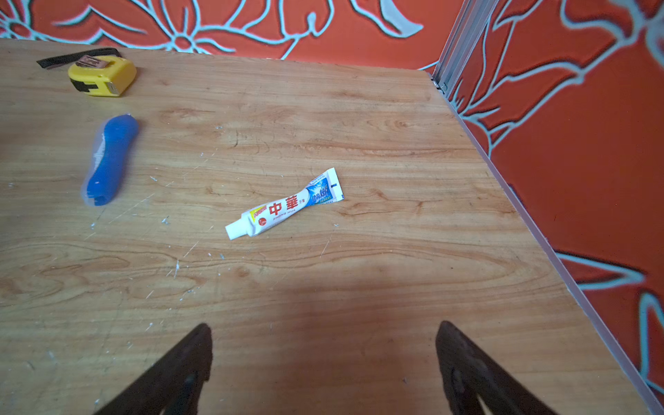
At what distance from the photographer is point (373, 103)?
33.5 cm

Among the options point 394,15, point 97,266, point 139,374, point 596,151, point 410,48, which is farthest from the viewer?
point 410,48

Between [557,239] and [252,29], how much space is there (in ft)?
1.663

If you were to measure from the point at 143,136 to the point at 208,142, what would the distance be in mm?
66

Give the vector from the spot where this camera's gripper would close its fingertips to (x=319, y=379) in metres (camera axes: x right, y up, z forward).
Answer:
(-0.004, -0.049, 0.045)

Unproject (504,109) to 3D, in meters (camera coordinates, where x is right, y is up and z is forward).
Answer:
(0.255, 0.122, 0.330)

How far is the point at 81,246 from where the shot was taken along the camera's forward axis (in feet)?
0.564

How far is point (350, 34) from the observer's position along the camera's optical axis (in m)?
0.426

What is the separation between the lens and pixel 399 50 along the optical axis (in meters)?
0.449

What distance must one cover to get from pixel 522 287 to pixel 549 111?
20.8 centimetres

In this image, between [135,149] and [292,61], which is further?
[292,61]

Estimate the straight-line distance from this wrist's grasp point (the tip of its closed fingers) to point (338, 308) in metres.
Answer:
0.073

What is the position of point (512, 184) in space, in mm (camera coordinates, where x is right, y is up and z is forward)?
(253, 22, 313)

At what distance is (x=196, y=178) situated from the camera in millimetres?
221

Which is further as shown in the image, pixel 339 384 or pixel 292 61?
pixel 292 61

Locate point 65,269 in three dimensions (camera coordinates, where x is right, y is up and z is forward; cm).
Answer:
(-18.1, -4.4, 16.2)

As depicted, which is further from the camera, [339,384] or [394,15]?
[394,15]

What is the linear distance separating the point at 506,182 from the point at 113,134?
0.466 m

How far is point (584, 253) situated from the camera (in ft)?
0.766

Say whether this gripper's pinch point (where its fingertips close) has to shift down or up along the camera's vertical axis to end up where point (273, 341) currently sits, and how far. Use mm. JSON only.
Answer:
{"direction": "down", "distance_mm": 33}

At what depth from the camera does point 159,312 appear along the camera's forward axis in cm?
15.2

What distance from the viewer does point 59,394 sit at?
0.409 feet

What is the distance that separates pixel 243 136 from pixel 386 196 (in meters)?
0.169

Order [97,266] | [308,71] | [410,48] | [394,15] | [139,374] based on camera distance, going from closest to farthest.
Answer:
[139,374]
[97,266]
[308,71]
[394,15]
[410,48]

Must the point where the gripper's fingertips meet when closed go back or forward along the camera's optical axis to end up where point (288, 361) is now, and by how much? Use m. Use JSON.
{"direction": "forward", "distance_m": 0.048}

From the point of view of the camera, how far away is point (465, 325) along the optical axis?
16.7cm

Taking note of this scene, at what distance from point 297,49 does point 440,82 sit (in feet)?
0.915
